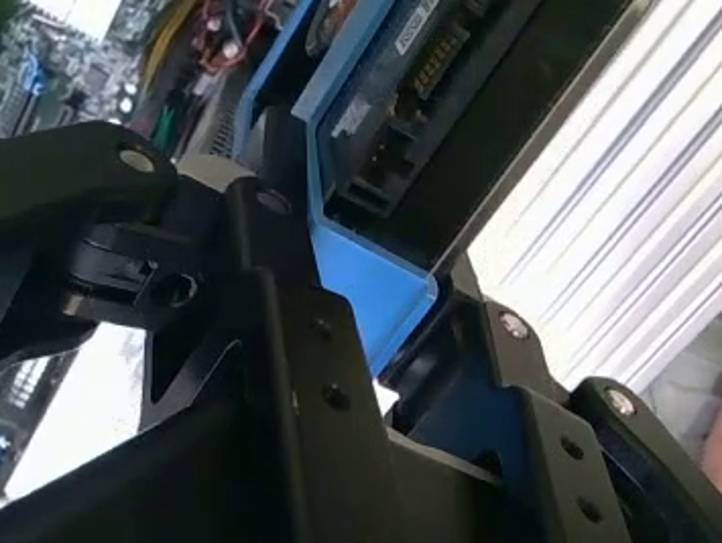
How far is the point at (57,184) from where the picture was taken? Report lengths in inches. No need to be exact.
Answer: approx. 4 in
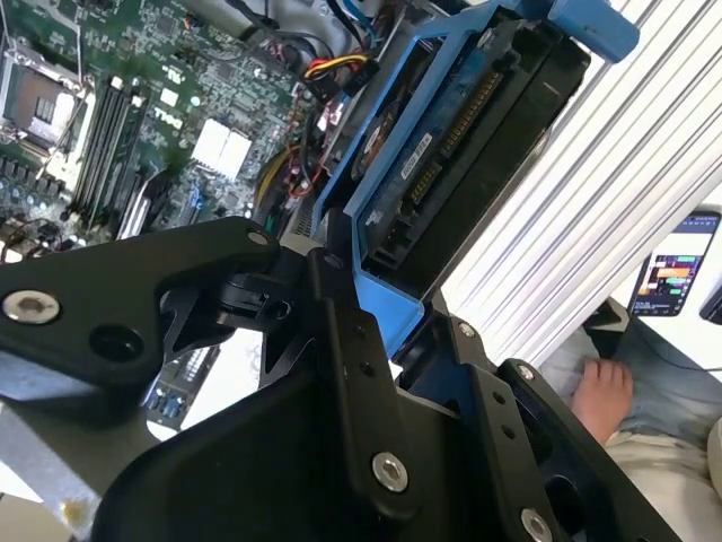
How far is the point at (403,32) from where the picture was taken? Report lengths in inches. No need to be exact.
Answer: approx. 10 in
